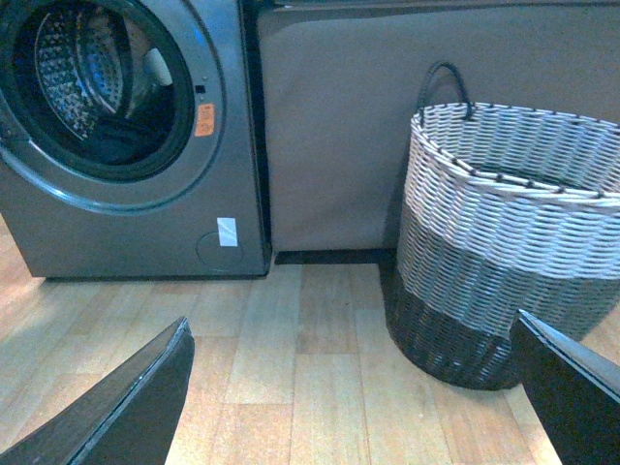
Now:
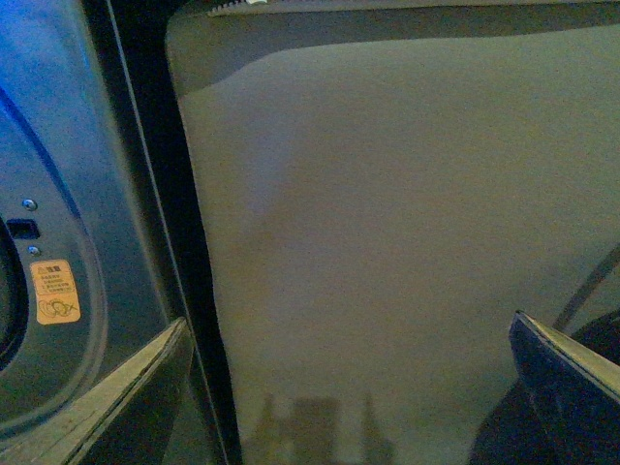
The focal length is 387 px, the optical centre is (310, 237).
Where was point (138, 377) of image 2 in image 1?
on the gripper
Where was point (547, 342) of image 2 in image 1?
on the gripper
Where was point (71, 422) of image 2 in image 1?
on the gripper
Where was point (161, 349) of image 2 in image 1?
on the gripper
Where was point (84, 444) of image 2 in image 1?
on the gripper
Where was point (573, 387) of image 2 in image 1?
on the gripper
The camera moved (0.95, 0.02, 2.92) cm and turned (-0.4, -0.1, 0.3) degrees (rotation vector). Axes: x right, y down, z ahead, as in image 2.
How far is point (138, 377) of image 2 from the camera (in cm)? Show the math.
In image 1: it moves with the camera, so can't triangulate
Depth ≈ 7.5 cm
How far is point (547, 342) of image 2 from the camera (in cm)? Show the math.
In image 1: it moves with the camera, so can't triangulate
Depth ≈ 8.8 cm
